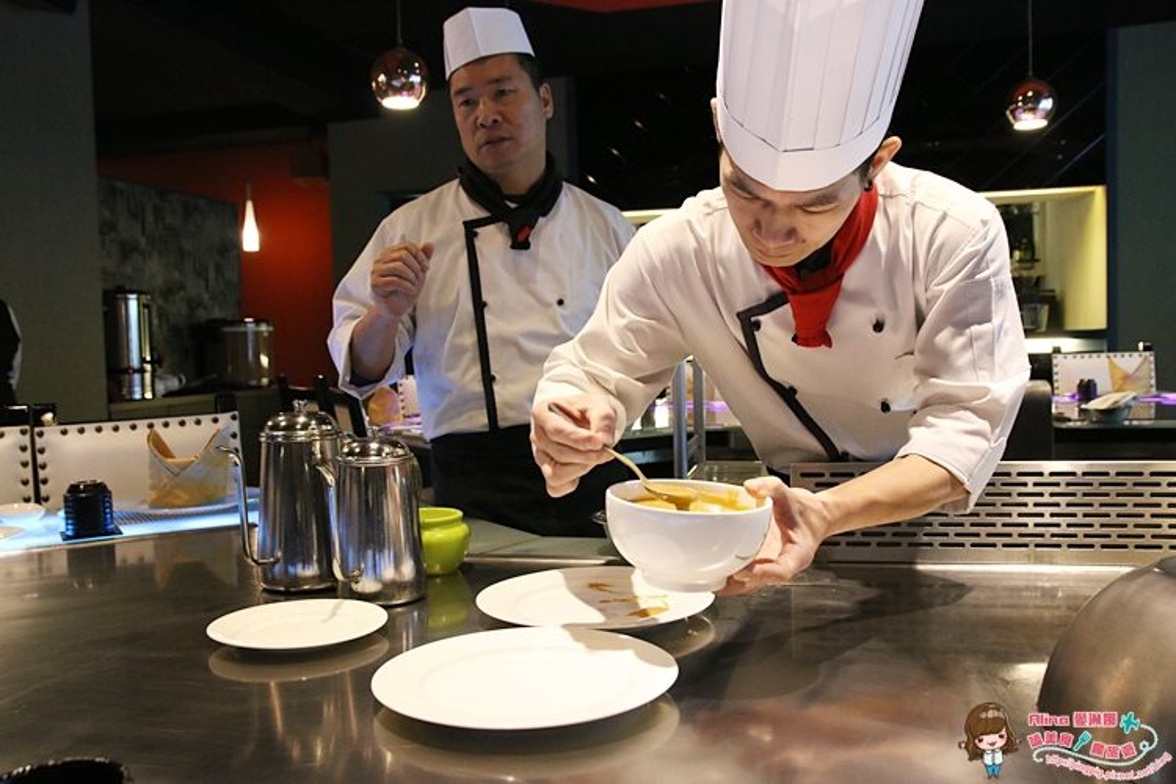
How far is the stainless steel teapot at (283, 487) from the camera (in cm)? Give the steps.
Edge pixels: (297, 405), (289, 593)
Real size ≈ 26.4 cm
Size in pixels = √((297 - 289)² + (593 - 405)²) = 188 px
Focal length ≈ 970 px
Distance = focal length · real size / size in pixels = 970 · 26.4 / 188 = 136.2 cm
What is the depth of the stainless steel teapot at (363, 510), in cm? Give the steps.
Edge pixels: (362, 437), (390, 606)
Real size ≈ 22.7 cm
Size in pixels = √((390 - 362)² + (606 - 437)²) = 171 px
Distance = focal length · real size / size in pixels = 970 · 22.7 / 171 = 128.8 cm
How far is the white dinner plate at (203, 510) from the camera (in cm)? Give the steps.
Edge pixels: (116, 512), (258, 497)
Real size ≈ 29.9 cm
Size in pixels = √((258 - 116)² + (512 - 497)²) = 143 px
Distance = focal length · real size / size in pixels = 970 · 29.9 / 143 = 202.8 cm
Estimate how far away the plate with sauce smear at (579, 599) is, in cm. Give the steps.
Edge pixels: (476, 597), (714, 597)
Real size ≈ 29.9 cm
Size in pixels = 714 - 476 = 238 px
Distance = focal length · real size / size in pixels = 970 · 29.9 / 238 = 121.9 cm
